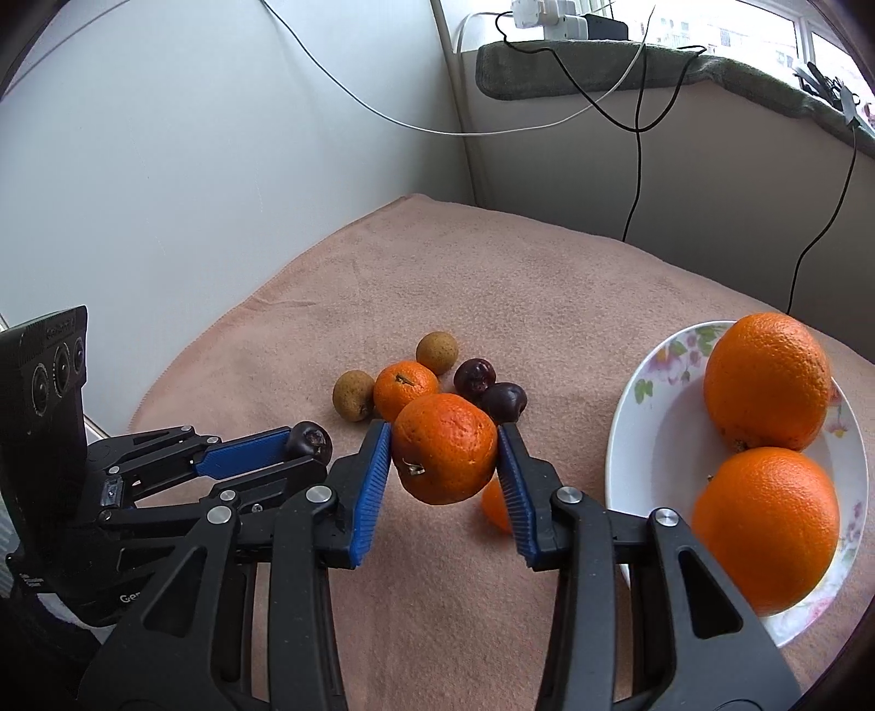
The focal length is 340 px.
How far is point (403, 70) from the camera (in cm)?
32.7
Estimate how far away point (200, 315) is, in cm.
28.0
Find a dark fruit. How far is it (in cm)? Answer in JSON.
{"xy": [506, 401], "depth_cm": 16.4}
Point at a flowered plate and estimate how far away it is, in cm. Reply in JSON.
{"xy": [666, 448], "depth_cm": 12.9}
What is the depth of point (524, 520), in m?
0.073
